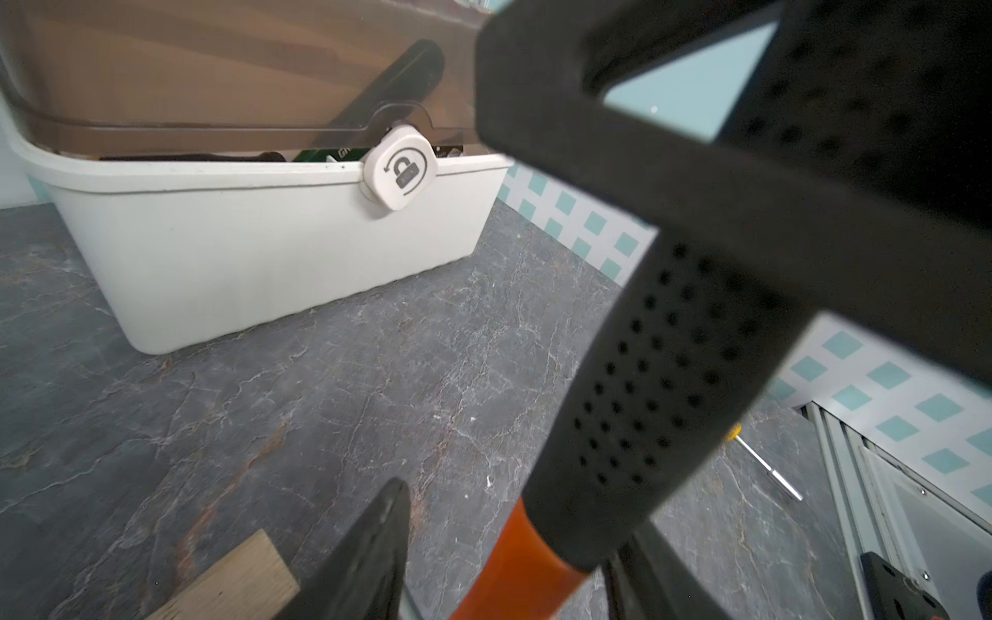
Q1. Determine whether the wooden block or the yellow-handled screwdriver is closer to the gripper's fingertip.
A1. wooden block

